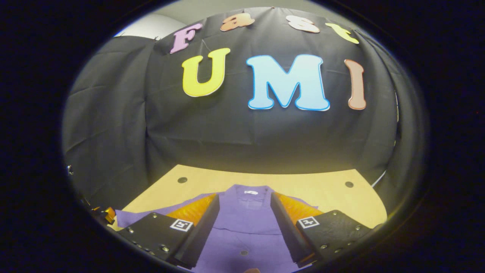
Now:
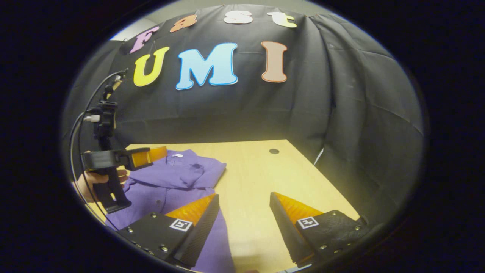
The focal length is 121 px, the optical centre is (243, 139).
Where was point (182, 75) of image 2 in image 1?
[256, 89]
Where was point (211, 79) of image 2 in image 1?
[298, 101]
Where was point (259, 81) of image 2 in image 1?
[345, 108]
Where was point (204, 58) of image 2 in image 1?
[285, 70]
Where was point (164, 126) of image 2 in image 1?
[229, 152]
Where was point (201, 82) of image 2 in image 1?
[284, 103]
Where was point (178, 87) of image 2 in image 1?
[251, 105]
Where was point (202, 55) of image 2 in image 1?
[281, 65]
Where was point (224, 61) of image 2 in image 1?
[312, 80]
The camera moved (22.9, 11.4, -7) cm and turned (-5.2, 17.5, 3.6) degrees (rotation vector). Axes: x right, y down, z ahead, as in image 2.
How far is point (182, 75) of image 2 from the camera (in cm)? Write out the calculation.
Match in image 1: (256, 89)
Lens distortion: too large to triangulate
Estimated depth ≈ 50.2 cm
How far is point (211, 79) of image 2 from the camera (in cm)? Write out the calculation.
Match in image 1: (298, 101)
Lens distortion: too large to triangulate
Estimated depth ≈ 52.3 cm
